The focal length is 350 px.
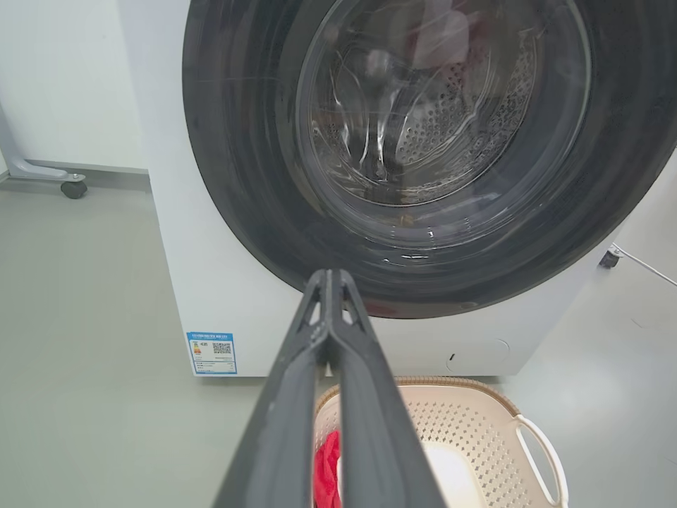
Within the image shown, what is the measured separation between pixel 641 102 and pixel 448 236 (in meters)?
0.23

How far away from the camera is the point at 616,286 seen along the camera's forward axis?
43.08 inches

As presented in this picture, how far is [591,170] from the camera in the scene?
15.56 inches

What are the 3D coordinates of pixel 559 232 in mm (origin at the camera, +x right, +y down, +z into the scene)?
(276, -27, 434)

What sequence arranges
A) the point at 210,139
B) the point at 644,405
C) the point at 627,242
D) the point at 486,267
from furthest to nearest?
the point at 627,242 → the point at 644,405 → the point at 486,267 → the point at 210,139

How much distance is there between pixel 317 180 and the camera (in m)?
0.41

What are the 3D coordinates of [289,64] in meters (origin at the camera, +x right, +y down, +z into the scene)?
(-0.044, -0.172, 0.317)

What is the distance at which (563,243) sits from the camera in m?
0.44

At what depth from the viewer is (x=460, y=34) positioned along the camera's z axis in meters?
0.35

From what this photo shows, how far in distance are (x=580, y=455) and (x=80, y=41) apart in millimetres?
1368

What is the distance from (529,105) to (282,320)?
1.402ft

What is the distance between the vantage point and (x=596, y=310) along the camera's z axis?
3.209 feet

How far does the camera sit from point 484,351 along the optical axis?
626 millimetres

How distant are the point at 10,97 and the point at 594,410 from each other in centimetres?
155.5

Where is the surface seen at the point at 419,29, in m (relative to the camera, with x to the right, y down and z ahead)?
(0.080, -0.220, 0.344)

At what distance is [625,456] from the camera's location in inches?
24.68

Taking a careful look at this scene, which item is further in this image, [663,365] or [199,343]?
[663,365]

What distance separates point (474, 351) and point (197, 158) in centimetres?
54.9

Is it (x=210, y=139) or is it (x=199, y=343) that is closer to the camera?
(x=210, y=139)

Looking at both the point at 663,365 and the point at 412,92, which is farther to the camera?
the point at 663,365

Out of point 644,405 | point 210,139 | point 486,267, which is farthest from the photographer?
point 644,405

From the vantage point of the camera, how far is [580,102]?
1.207 feet

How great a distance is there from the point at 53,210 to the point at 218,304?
0.71m
